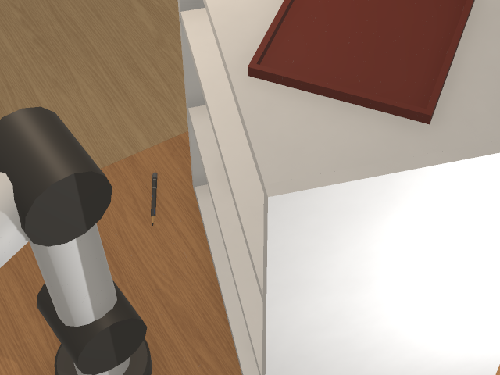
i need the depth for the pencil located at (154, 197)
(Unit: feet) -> 5.3
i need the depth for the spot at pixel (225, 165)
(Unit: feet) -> 3.8
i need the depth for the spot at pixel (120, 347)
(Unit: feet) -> 4.2
